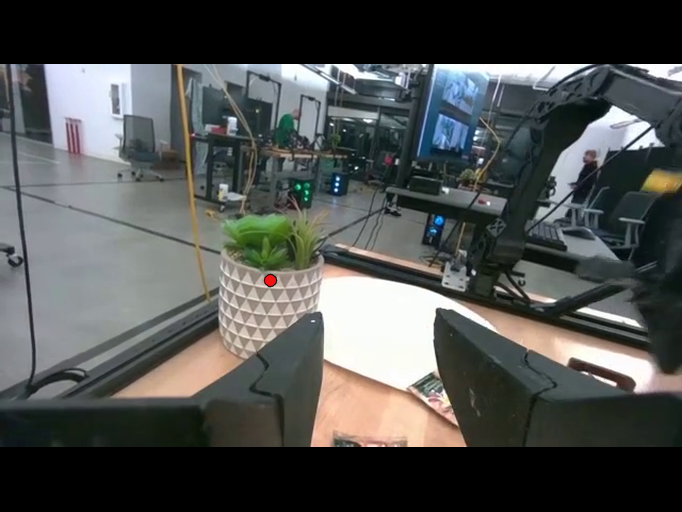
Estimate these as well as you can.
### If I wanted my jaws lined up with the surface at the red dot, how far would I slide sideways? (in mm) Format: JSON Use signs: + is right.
{"right_mm": -92}

